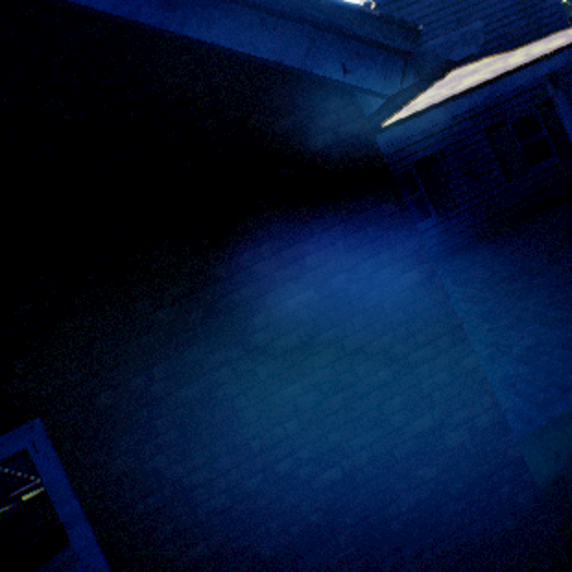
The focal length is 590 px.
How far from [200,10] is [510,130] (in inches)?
577

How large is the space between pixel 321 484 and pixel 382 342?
0.78m

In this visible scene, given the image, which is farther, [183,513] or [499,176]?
[499,176]

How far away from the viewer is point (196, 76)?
303cm

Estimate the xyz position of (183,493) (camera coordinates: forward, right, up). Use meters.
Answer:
(3.22, -0.48, -0.99)

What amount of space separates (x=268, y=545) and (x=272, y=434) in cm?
54

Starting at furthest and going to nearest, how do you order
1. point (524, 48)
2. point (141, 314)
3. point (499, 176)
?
point (499, 176), point (524, 48), point (141, 314)

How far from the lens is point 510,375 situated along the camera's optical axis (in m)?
6.87

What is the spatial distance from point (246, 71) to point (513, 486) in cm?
268

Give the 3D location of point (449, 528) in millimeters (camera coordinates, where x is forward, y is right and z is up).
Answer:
(3337, 885, -1266)

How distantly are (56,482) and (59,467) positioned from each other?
0.07 m

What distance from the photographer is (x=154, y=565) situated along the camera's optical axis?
3237 mm

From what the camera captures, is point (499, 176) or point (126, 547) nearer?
point (126, 547)

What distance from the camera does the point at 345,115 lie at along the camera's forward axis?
310 centimetres

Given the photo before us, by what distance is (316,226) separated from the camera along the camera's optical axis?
3142 mm

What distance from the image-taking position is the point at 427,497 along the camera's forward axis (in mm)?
3313

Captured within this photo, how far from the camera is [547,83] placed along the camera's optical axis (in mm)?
10558

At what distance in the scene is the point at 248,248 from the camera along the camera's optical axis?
3128 mm

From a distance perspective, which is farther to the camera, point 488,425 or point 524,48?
point 524,48

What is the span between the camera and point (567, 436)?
5.31 m

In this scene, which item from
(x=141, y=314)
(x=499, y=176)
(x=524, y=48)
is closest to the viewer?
(x=141, y=314)

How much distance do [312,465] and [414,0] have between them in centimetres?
1477

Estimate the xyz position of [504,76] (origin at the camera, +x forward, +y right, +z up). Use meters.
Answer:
(10.05, 4.03, 3.83)
